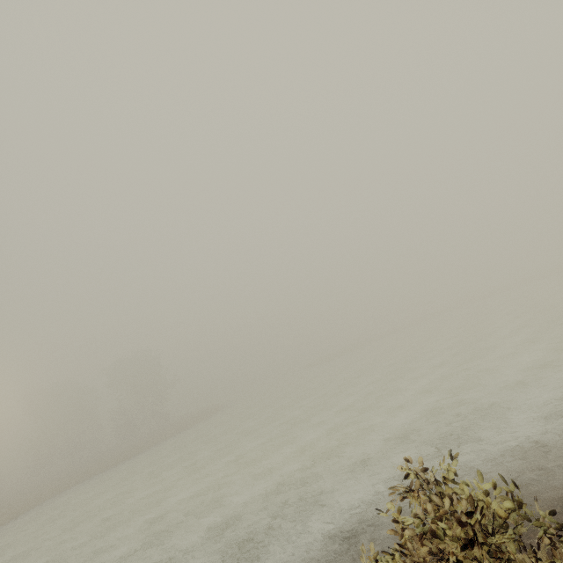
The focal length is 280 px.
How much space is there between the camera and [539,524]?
9.27 ft

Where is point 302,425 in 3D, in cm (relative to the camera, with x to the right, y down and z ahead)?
(142, 988, 1933)

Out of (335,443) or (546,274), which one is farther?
(546,274)

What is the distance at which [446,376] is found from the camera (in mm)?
17234

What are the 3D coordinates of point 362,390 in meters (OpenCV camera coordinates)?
(6.61, 8.82, 22.86)

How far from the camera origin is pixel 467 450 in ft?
27.7

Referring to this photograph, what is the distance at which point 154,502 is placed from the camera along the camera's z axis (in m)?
15.4

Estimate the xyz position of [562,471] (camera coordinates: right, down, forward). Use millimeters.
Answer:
(6174, 4164, 6184)

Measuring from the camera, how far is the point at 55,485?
3284 centimetres

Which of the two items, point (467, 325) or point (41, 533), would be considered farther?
point (467, 325)

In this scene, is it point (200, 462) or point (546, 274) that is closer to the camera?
point (200, 462)

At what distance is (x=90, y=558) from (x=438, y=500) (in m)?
15.9

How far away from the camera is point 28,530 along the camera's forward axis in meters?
20.1

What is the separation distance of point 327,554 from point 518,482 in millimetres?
4663

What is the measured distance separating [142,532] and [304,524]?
8.78m

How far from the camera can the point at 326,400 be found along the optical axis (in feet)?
78.7

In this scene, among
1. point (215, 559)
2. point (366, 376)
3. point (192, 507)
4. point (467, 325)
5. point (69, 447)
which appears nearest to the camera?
point (215, 559)

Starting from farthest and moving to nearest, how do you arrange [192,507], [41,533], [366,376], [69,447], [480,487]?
[69,447] > [366,376] > [41,533] > [192,507] > [480,487]

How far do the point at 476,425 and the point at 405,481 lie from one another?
3664 mm

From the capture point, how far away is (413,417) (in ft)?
42.3
